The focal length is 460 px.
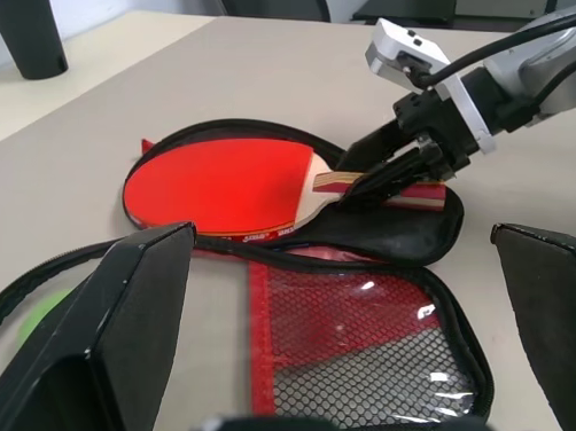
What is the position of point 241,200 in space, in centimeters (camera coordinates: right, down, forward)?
(-3.6, -1.1, 34.7)

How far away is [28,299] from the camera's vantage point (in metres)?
0.290

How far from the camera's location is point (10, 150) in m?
0.467

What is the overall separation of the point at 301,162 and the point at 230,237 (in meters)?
0.106

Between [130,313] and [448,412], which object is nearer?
[130,313]

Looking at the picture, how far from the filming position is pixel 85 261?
0.315m

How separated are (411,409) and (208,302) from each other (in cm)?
13.2

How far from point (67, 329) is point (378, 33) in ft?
0.855

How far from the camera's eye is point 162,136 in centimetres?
46.1

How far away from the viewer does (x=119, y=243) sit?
0.080m

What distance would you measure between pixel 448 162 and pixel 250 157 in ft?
0.581

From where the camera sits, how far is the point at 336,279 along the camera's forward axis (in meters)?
0.280

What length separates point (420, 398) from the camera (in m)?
0.216

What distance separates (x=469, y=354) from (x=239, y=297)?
135 mm

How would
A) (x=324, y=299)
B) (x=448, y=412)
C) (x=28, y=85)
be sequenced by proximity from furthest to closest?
1. (x=28, y=85)
2. (x=324, y=299)
3. (x=448, y=412)

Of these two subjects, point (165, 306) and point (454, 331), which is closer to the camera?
point (165, 306)

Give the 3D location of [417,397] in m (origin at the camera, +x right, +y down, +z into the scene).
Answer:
(0.062, 0.088, 0.217)

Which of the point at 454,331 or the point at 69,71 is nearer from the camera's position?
the point at 454,331

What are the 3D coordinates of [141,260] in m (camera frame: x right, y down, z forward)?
(-0.024, 0.007, 0.074)

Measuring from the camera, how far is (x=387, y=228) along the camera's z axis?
1.009 ft

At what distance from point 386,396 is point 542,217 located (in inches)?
7.25

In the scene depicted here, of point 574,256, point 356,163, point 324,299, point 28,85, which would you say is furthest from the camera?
point 28,85

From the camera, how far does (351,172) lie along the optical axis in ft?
1.130
